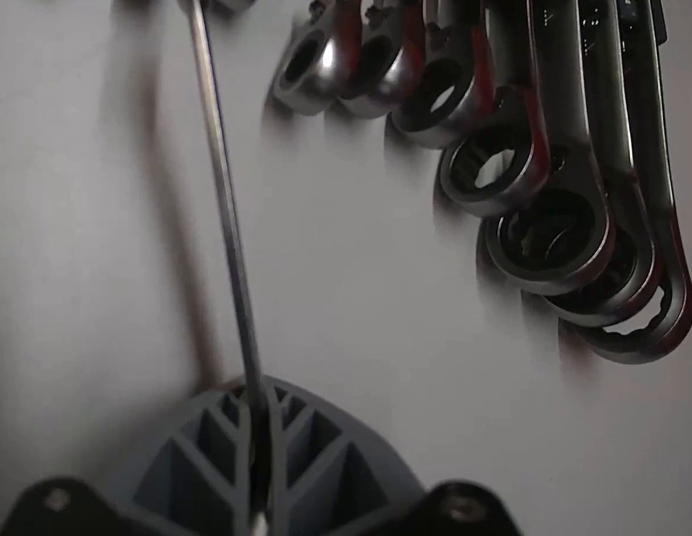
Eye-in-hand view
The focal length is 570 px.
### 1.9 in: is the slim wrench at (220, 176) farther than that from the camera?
yes

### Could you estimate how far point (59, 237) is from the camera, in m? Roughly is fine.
0.10 m

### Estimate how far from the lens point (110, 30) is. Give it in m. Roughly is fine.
0.11 m

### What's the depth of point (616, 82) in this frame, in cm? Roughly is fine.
18 cm

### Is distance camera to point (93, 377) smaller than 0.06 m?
no

